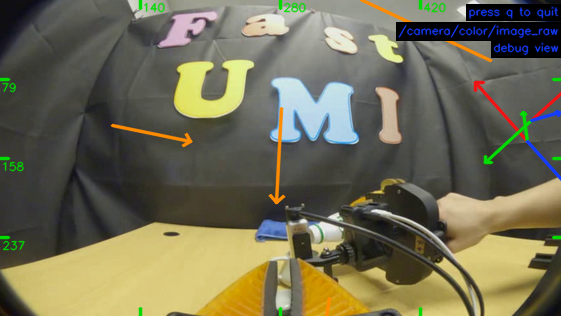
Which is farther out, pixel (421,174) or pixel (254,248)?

pixel (421,174)

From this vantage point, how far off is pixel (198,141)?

76.3 centimetres

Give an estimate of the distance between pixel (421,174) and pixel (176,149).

112.9 centimetres

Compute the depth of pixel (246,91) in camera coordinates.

82.2 centimetres

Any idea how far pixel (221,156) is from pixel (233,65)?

47.1 centimetres

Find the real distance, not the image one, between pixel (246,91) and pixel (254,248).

67.2 centimetres

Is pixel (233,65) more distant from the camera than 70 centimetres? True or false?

true

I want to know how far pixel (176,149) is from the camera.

74.5 centimetres

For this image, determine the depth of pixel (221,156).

76.8 centimetres

